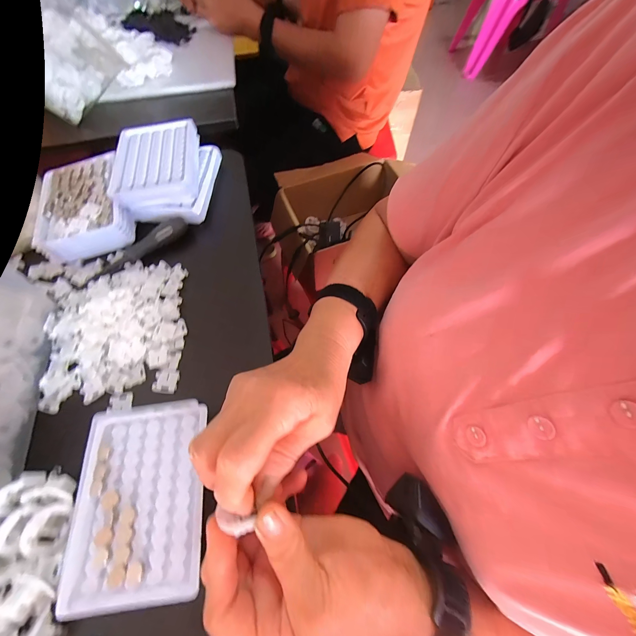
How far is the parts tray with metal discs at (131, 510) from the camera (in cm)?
22.0
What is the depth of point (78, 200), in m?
0.327
